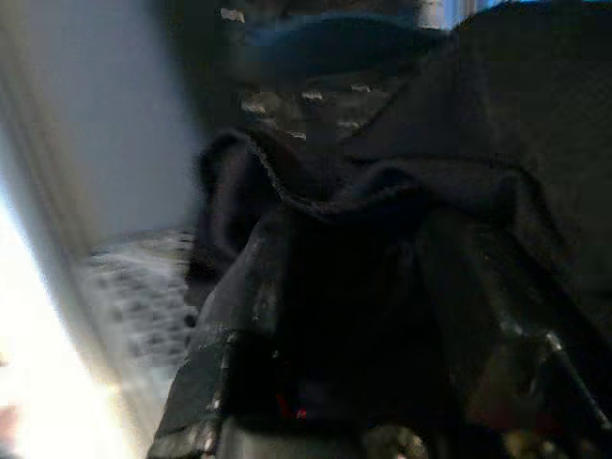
**Checking: how far is point (575, 221) from my camera right now (centimeters)?**
6.9 cm.

**does the dark garment at (449, 143) exceed 20 cm in distance from the camera
Yes or no?**
No.

**Point (135, 158) is how far from the camera (centimeters)?**
16.8 cm.

**How do point (520, 120) and point (5, 41) compare, which is closer to the camera?**
Point (520, 120).

**How far from the camera would you say point (447, 180) is (centimeters)?**
7.9 cm.

**What's the distance between the dark garment at (449, 143) and point (520, 120) (centimeters)?**
1.5 cm.

**Which is closer: point (65, 313), point (454, 62)?**
Point (454, 62).

